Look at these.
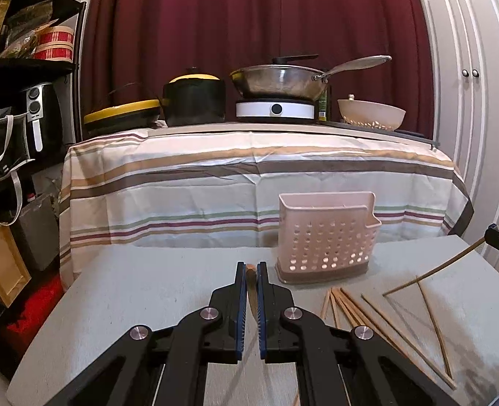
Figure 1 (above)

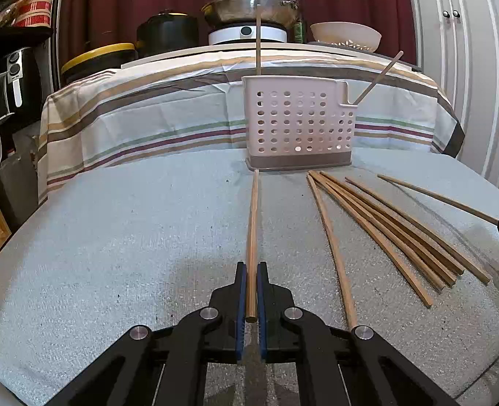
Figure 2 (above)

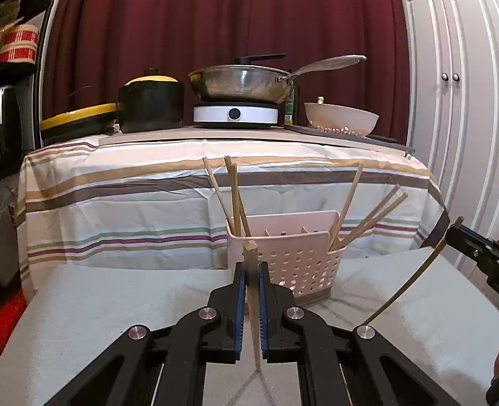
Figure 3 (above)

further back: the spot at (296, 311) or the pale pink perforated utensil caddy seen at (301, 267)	pale pink perforated utensil caddy seen at (301, 267)
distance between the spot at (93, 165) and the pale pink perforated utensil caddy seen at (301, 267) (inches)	19
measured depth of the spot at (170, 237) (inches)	20
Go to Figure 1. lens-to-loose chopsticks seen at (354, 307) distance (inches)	12
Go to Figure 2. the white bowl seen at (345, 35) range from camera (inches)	19
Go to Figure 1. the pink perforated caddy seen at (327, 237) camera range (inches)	14
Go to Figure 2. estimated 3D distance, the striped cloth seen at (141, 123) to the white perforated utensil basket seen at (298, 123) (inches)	16
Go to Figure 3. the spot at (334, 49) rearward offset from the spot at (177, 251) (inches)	12
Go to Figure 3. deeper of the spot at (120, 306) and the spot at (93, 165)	spot at (93, 165)
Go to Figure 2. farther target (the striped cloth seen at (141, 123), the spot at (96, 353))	striped cloth seen at (141, 123)
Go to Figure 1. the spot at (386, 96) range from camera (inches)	36
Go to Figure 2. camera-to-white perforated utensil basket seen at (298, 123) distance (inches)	13
